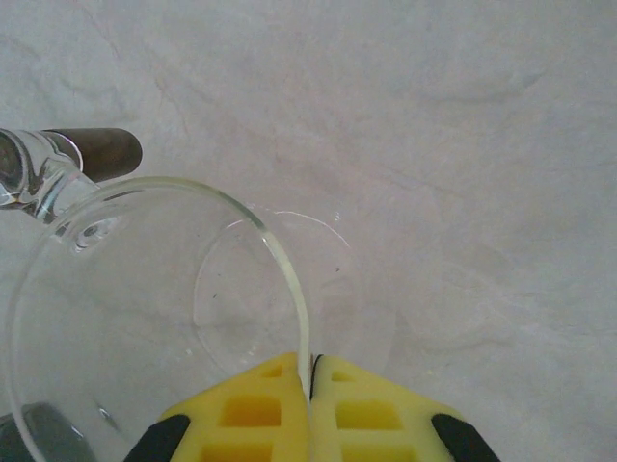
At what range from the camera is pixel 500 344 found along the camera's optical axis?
7.34 inches

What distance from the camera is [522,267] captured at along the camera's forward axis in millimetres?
190

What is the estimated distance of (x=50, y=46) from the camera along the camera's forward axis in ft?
0.884

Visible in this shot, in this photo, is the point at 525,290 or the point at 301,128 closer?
the point at 525,290

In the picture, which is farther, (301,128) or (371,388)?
(301,128)

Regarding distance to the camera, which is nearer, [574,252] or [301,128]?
[574,252]

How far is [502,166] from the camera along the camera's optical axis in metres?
0.200

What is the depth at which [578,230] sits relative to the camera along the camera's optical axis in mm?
188

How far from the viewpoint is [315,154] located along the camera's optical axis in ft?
0.722

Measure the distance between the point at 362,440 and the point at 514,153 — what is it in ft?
0.625

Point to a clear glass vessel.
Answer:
(126, 319)

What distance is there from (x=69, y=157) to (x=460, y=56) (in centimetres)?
20.3

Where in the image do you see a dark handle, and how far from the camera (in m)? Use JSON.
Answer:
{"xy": [97, 148], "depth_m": 0.141}

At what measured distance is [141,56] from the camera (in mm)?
254

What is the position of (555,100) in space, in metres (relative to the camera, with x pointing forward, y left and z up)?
(0.200, -0.134, 0.070)

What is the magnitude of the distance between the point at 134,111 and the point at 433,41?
19.1cm

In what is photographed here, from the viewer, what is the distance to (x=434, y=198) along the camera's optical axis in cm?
20.4

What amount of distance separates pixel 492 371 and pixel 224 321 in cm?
14.2

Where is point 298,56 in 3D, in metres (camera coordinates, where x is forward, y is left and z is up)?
(0.232, 0.003, 0.109)
